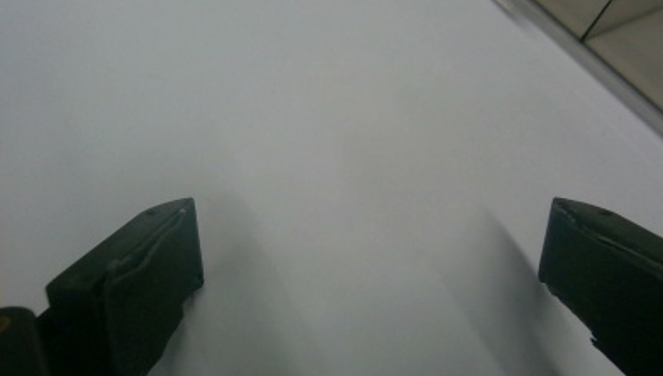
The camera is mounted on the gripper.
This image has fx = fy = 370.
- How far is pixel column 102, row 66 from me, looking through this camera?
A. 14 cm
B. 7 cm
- A. 14 cm
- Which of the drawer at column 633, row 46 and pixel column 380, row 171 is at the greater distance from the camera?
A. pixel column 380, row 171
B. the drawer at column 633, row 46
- B. the drawer at column 633, row 46
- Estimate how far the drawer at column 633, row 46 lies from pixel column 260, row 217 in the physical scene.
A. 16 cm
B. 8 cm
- A. 16 cm
